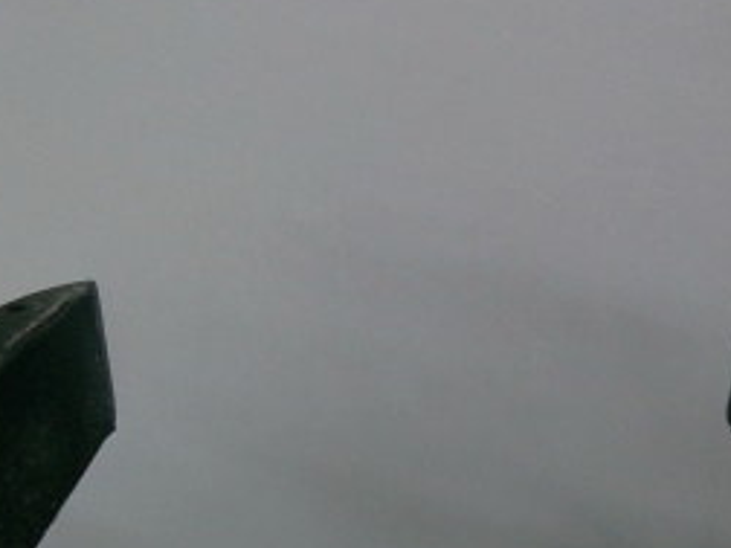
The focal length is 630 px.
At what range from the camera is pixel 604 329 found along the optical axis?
0.147 metres

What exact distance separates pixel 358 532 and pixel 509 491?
0.102 ft

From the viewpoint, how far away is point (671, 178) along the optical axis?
0.176 m

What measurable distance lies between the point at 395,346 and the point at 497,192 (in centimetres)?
5.8

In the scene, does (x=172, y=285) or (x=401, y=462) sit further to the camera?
(x=172, y=285)

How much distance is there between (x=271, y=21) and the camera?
24.9cm

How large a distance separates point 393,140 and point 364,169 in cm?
1.6

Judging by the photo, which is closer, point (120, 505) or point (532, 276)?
point (120, 505)

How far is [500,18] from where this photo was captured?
233mm

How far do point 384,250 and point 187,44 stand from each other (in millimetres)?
134

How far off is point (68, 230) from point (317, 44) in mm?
111

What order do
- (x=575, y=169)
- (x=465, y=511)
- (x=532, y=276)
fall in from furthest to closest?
(x=575, y=169) > (x=532, y=276) > (x=465, y=511)

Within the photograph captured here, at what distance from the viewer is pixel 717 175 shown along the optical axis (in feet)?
0.573

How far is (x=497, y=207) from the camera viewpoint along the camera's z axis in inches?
6.88

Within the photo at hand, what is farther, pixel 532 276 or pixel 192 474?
pixel 532 276

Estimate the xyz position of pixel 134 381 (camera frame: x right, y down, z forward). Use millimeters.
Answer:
(-54, 25, 150)

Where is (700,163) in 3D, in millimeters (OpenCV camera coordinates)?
(97, -32, 178)

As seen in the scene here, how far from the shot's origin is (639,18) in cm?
22.6

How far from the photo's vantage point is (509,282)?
0.158 meters

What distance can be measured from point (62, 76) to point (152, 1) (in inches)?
2.37

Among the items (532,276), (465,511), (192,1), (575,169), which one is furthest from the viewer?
(192,1)

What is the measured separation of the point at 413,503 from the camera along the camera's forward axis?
0.412 feet

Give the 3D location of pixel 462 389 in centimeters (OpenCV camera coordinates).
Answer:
(2.2, 2.6, 14.0)
